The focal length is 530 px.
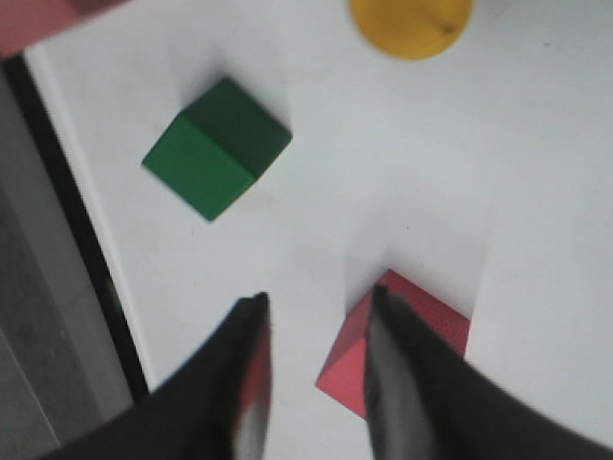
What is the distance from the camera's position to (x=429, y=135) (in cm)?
25.8

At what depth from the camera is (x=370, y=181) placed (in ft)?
0.943

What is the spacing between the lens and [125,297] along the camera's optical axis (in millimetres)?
451

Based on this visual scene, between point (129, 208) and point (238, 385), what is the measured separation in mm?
323

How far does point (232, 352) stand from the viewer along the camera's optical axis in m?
0.092

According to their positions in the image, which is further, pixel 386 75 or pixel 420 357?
pixel 386 75

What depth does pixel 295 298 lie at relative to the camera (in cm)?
36.9

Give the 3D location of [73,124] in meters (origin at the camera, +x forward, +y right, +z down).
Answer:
(0.351, -0.153, -0.070)

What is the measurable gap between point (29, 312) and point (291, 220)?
0.627 ft

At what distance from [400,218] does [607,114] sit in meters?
0.112

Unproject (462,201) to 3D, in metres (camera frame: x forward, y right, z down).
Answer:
(0.273, 0.081, -0.015)

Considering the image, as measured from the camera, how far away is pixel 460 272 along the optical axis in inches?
11.81

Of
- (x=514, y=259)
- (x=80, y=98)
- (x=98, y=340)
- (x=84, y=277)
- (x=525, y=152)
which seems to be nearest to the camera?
(x=525, y=152)

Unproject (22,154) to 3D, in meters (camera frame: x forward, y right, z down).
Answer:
(0.334, -0.177, -0.047)

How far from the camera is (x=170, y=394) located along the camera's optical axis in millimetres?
78

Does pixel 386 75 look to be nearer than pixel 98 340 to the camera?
Yes

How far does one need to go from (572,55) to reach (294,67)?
0.126 metres

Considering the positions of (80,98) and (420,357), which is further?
(80,98)

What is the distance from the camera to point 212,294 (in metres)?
0.403

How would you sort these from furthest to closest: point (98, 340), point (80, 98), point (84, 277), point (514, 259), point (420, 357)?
point (98, 340), point (84, 277), point (80, 98), point (514, 259), point (420, 357)

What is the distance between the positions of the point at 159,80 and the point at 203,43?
1.60 inches

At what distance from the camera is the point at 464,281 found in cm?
30.3

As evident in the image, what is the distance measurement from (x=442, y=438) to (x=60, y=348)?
39.1 centimetres
